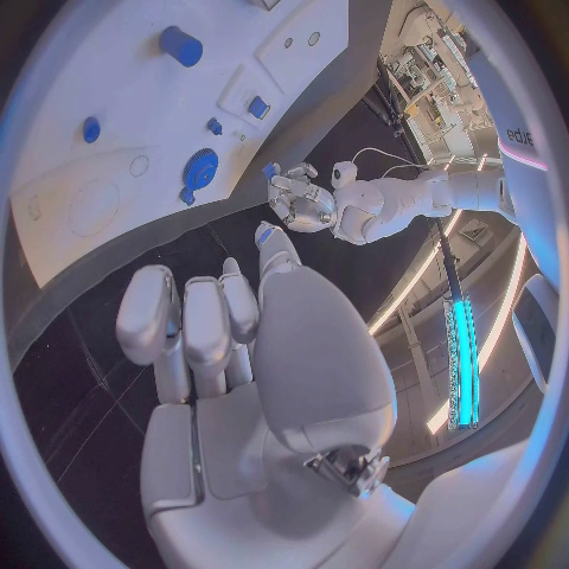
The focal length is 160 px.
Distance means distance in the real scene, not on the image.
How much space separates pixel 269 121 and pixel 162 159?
0.210 m

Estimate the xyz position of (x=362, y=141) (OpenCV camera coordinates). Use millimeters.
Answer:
(368, -503, 541)

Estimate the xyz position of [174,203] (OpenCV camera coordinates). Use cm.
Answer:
(-17.5, -10.8, 22.2)

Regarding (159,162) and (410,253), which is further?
(410,253)

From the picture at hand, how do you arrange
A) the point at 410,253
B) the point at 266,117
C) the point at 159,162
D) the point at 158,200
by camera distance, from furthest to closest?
the point at 410,253, the point at 266,117, the point at 158,200, the point at 159,162

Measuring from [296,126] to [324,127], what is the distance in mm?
233

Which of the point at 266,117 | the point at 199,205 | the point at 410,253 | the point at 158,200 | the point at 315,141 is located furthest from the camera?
the point at 410,253

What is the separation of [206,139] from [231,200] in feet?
0.815

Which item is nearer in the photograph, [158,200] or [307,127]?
[158,200]

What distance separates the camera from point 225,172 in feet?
0.925

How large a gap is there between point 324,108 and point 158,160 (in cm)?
44.6

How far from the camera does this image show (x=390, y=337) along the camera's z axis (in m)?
2.509

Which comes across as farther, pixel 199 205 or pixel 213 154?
pixel 199 205

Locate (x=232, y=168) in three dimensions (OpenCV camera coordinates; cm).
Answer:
(-9.6, -19.3, 29.4)

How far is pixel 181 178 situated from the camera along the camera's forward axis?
0.640ft

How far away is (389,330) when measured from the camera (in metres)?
2.584

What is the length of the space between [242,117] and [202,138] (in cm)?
6.6

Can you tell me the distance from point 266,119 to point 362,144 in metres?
0.562

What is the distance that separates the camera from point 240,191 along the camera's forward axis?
1.358 ft

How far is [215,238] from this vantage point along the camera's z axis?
94.4cm

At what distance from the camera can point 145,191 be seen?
149mm

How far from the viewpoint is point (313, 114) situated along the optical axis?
1.113 feet

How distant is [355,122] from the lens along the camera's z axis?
0.513m
